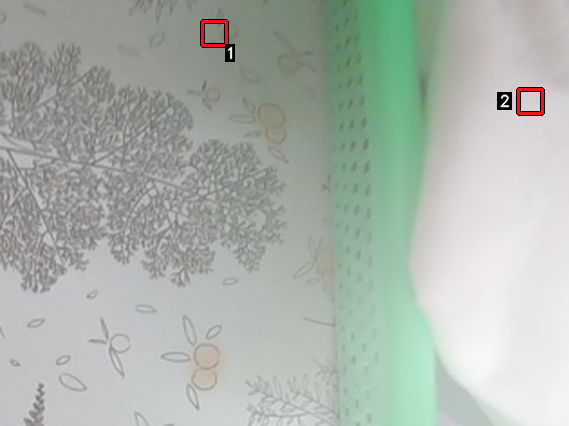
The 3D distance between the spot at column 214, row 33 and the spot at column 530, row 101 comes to 14.3 cm.
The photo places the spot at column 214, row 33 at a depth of 27.8 cm.
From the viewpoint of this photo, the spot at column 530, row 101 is 17.1 cm away.
